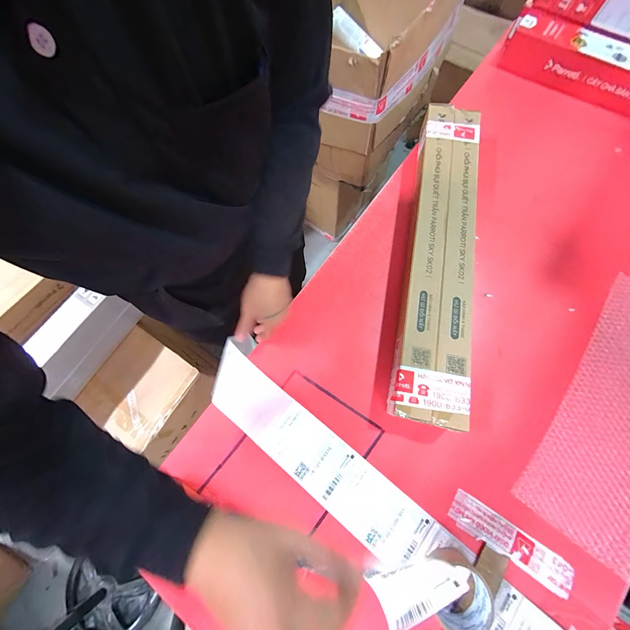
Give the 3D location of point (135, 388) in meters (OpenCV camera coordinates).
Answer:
(-0.526, 0.215, 0.788)

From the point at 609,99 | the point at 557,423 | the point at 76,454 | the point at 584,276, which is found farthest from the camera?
the point at 609,99

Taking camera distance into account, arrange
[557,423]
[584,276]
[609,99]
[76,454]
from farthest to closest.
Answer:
[609,99] > [584,276] > [557,423] > [76,454]

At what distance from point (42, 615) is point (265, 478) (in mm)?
1362

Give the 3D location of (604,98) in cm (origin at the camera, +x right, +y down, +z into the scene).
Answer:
(71.4, -53.4, 66.2)

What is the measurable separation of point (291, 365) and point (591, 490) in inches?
21.54

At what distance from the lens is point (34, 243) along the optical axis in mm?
245

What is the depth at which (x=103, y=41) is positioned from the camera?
14.8cm

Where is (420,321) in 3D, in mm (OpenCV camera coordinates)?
(184, 11, 467)

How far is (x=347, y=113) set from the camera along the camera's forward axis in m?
0.700

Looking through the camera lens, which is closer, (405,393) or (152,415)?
(405,393)

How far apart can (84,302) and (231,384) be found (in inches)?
20.01

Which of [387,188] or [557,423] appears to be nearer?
[557,423]

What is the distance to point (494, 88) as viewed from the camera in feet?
2.449

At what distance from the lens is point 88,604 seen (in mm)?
977

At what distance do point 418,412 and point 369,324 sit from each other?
0.607 ft

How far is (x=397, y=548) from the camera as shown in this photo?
1.422 feet

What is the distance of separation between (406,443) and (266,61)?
21.43 inches

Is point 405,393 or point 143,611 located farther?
point 143,611

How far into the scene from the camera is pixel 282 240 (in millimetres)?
406

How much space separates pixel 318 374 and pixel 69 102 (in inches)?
18.09

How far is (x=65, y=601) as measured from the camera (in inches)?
41.04

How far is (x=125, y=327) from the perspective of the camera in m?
0.886
